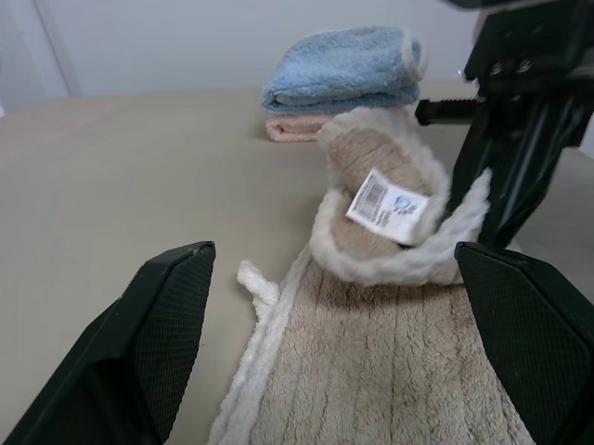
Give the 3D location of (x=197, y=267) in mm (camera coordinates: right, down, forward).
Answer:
(-24, 11, 88)

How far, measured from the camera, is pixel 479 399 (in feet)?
0.43

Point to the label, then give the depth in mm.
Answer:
(387, 207), 171 mm

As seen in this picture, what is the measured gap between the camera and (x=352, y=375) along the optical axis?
14.5cm

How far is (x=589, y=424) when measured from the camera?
0.190ft

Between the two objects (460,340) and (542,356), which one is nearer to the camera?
(542,356)

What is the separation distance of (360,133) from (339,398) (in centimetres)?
11.8

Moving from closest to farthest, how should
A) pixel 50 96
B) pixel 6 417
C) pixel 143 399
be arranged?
1. pixel 143 399
2. pixel 6 417
3. pixel 50 96

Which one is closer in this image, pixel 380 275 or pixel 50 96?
pixel 380 275

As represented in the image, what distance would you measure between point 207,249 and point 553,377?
79 millimetres

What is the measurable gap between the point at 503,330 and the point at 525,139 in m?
0.10

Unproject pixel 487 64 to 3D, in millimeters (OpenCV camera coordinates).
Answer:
(87, -73, 165)

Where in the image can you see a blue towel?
(343, 68)

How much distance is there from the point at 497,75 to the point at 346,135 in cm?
7.1

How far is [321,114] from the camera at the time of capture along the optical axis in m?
0.39

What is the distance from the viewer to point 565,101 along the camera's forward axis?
144 mm

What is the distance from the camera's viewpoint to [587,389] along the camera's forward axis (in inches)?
2.25

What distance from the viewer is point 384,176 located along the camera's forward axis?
0.17 metres

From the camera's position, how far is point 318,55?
1.228ft
